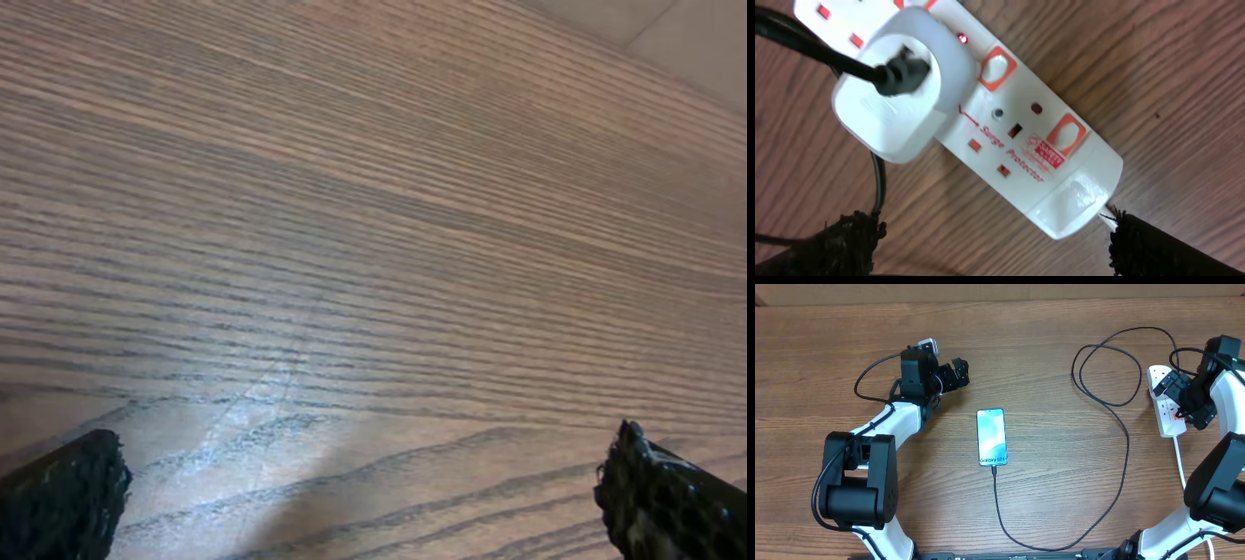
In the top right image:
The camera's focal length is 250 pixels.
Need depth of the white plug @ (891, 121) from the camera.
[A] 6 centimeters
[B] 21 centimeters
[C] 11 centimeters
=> C
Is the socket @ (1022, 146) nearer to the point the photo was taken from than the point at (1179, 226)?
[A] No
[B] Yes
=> B
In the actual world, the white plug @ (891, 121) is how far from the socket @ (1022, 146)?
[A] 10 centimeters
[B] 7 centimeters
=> B
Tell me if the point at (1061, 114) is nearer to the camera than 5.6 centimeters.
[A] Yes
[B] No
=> B
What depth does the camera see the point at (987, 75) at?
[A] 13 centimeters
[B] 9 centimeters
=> A
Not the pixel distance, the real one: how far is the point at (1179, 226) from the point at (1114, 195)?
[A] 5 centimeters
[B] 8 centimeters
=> A
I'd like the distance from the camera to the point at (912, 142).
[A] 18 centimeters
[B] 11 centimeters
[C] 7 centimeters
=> B
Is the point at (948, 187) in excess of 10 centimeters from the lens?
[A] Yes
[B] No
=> A
